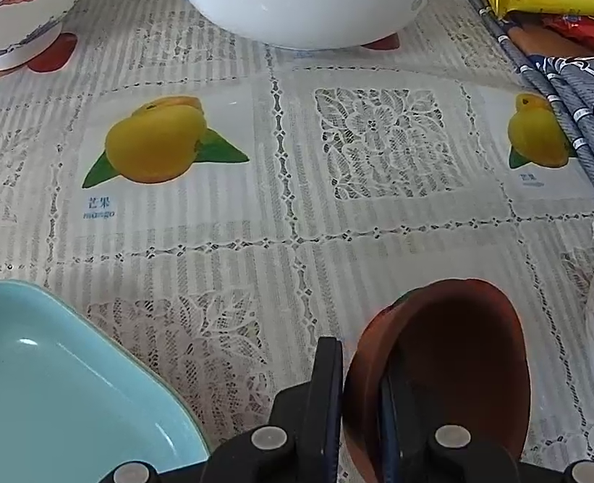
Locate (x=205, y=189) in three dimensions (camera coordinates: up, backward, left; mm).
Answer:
(26, -223, 47)

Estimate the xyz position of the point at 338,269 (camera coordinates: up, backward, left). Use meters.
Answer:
(-0.013, -0.207, -0.019)

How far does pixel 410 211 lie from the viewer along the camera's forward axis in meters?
0.226

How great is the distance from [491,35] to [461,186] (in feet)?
0.634

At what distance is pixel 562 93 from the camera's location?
262mm

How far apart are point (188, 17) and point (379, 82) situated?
0.520ft

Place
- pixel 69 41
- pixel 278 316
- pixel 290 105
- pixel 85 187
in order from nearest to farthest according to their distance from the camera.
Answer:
pixel 278 316
pixel 85 187
pixel 290 105
pixel 69 41

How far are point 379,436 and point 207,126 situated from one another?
0.632 feet

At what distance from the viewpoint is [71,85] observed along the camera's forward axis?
257 millimetres

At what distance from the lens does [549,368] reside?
7.34 inches

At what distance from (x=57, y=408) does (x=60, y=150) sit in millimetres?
144

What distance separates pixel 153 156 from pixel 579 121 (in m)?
0.270

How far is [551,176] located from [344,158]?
0.137 meters

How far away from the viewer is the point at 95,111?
0.243m

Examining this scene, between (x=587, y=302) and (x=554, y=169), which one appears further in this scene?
(x=554, y=169)

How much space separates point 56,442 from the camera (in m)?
0.145

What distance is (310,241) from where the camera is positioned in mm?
213

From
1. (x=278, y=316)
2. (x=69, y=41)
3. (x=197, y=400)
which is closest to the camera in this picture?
(x=197, y=400)

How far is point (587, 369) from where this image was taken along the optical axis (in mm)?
187

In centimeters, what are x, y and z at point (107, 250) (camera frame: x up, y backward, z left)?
(-0.4, -20.2, 9.2)

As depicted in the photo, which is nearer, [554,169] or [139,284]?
[139,284]

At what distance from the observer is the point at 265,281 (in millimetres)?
200
